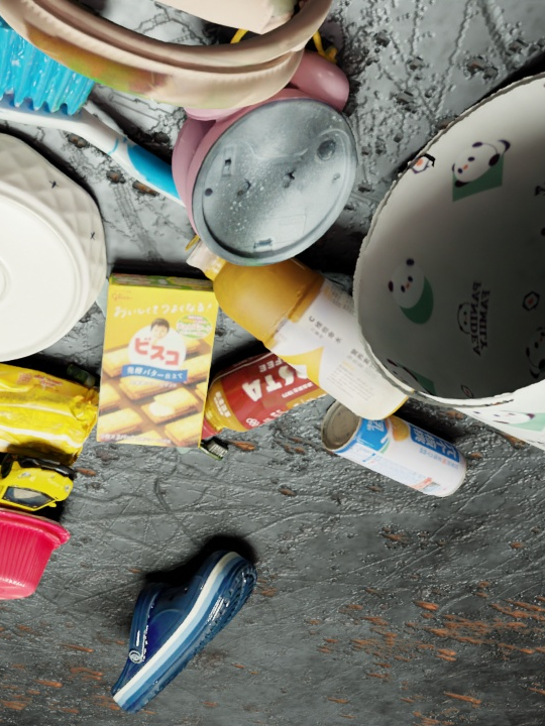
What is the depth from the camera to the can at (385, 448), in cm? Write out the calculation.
Edges: (324, 416), (464, 479)
Real size across the line of sight ≈ 14.0 cm
Apparent size = √((464 − 324)² + (479 − 416)²) = 154 px
Focal length ≈ 930 px
Distance from the camera = focal length × real size / apparent size = 930 × 14.0 / 154 = 84.5 cm
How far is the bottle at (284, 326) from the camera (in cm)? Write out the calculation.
Edges: (192, 238), (407, 399)
Real size across the line of sight ≈ 19.9 cm
Apparent size = √((407 − 192)² + (399 − 238)²) = 269 px
Distance from the camera = focal length × real size / apparent size = 930 × 19.9 / 269 = 68.8 cm
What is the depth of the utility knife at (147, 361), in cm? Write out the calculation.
Edges: (163, 277), (150, 445)
Real size across the line of sight ≈ 14.6 cm
Apparent size = √((163 − 150)² + (445 − 277)²) = 169 px
Distance from the camera = focal length × real size / apparent size = 930 × 14.6 / 169 = 80.3 cm
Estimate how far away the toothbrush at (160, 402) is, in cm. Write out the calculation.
Edges: (98, 396), (206, 396)
Real size across the line of sight ≈ 9.8 cm
Apparent size = 206 − 98 = 108 px
Distance from the camera = focal length × real size / apparent size = 930 × 9.8 / 108 = 84.4 cm
